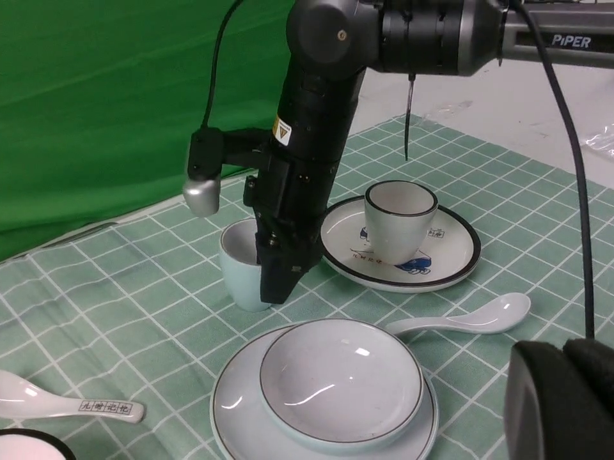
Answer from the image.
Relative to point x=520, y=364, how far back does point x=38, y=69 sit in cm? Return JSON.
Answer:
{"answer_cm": 49}
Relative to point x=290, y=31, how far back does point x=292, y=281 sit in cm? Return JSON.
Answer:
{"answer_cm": 10}
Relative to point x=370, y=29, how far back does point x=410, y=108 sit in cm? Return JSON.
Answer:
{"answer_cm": 63}
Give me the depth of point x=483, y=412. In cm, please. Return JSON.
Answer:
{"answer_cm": 48}
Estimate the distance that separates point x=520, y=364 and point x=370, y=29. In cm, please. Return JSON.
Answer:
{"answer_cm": 32}
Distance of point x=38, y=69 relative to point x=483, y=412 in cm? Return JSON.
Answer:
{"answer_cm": 54}
